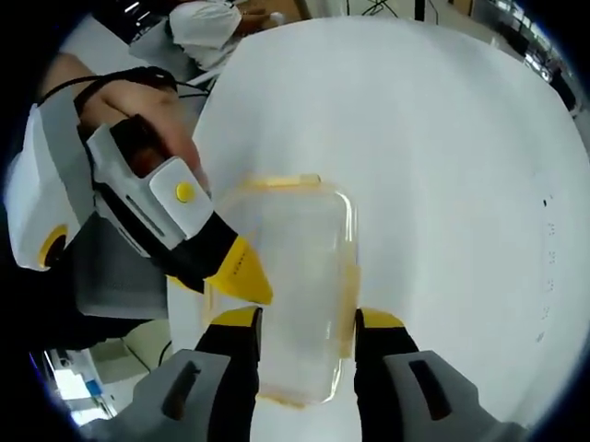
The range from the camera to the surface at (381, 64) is twenty-one centimetres.
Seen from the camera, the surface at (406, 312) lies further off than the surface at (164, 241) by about nine centimetres.
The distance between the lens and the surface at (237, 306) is twenty-one centimetres.
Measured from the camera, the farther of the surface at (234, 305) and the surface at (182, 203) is the surface at (234, 305).
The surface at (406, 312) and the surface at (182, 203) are twenty centimetres apart.
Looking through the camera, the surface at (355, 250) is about eighteen centimetres away.
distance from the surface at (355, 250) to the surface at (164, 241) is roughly sixteen centimetres
